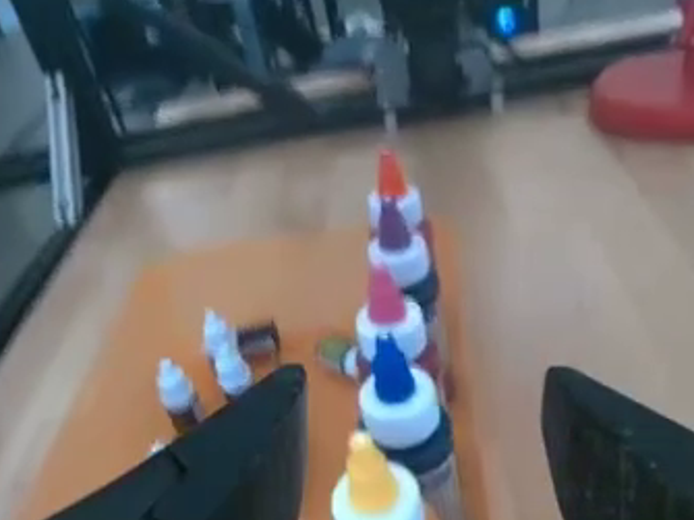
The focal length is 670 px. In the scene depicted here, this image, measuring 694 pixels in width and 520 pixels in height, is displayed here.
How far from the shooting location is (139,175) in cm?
71.4

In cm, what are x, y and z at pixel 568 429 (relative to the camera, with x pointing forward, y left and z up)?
(9.7, -3.3, -2.5)

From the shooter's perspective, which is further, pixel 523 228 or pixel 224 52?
pixel 224 52

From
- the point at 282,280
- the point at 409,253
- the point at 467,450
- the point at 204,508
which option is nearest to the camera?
the point at 204,508

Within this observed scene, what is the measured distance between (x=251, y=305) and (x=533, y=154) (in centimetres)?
29.3

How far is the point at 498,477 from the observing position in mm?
309

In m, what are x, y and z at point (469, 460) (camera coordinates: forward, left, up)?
(0.322, -0.060, -0.098)

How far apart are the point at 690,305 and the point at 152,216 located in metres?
0.455

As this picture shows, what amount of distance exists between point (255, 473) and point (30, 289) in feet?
1.767

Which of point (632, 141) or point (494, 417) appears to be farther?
point (632, 141)

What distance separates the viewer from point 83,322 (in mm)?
499

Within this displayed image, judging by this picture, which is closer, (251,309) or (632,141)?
(251,309)

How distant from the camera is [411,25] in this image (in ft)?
2.155

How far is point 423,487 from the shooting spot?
0.233 meters

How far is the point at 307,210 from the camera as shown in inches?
22.52

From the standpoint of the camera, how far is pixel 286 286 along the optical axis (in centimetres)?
41.6

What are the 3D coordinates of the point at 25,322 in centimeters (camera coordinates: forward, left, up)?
(51.7, 24.4, -4.8)

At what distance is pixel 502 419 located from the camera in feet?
1.109

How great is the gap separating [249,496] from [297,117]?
0.656 meters

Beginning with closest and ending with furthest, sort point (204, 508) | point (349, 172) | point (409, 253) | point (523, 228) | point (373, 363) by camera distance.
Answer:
point (204, 508) < point (373, 363) < point (409, 253) < point (523, 228) < point (349, 172)

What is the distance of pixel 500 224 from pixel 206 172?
0.323 m

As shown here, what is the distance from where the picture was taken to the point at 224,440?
2.99 inches

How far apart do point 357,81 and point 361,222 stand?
10.59 inches
